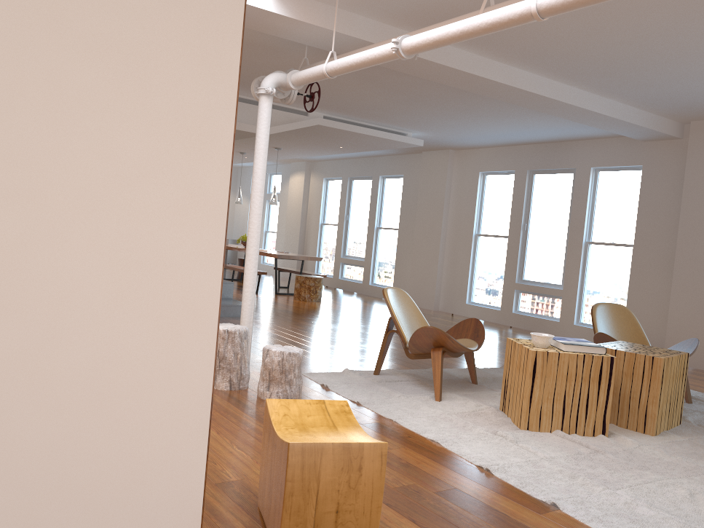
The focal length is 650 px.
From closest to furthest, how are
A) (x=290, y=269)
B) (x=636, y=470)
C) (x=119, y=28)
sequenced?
(x=119, y=28) → (x=636, y=470) → (x=290, y=269)

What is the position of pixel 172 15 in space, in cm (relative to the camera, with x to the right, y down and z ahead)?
(-36, -50, 129)

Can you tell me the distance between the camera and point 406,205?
11.8 meters

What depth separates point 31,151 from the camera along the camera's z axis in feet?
3.84

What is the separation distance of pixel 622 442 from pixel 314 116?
590cm

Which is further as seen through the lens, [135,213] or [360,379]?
[360,379]

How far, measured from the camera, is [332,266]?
1388 cm

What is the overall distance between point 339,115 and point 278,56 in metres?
2.70

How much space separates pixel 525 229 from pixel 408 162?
306 cm

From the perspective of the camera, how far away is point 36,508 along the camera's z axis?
1228 mm

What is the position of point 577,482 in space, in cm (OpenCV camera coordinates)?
(112, 109, 320)

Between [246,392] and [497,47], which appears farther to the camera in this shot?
[497,47]

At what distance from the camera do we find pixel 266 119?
484cm

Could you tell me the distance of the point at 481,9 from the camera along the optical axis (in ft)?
12.0

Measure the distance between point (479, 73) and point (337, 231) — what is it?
814 centimetres

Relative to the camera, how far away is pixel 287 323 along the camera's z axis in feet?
25.5

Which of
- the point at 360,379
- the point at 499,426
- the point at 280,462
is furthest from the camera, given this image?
the point at 360,379

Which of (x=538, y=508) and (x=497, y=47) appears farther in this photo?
(x=497, y=47)

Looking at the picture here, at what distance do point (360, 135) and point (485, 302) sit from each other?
10.9 ft

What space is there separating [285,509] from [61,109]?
146 centimetres

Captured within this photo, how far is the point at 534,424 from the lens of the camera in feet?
13.2

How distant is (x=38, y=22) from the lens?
116 centimetres

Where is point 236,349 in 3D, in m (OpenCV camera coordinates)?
(-0.79, 0.58, 4.39)
